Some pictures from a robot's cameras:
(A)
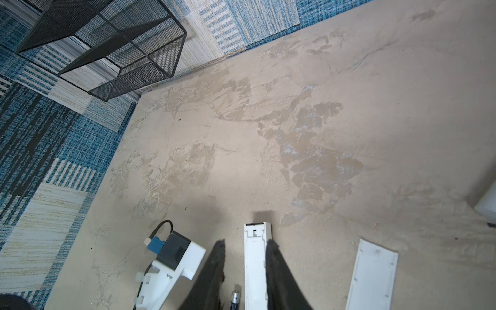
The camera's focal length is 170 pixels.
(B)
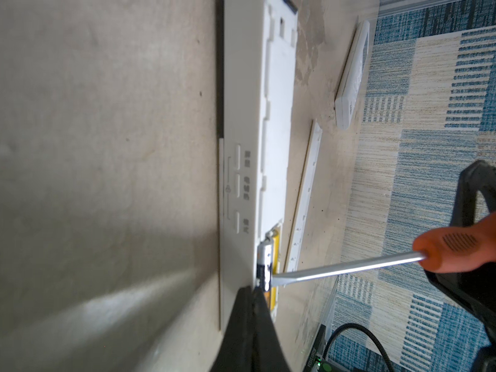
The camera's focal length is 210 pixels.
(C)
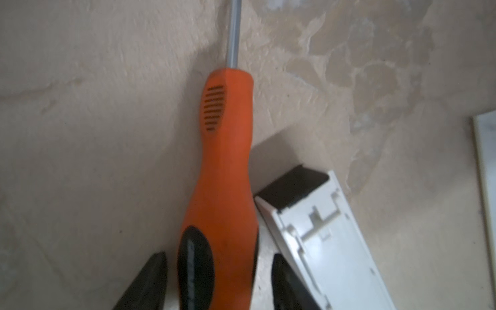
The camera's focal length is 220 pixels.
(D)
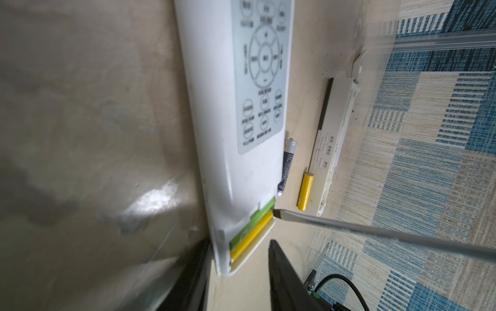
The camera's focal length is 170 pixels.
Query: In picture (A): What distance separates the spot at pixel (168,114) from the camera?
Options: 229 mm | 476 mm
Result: 476 mm
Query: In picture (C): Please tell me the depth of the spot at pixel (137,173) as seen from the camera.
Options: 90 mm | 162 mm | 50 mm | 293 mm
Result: 90 mm
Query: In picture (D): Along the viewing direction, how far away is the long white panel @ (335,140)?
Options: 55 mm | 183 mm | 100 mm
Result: 183 mm
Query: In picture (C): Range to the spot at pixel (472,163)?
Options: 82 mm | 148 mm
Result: 148 mm
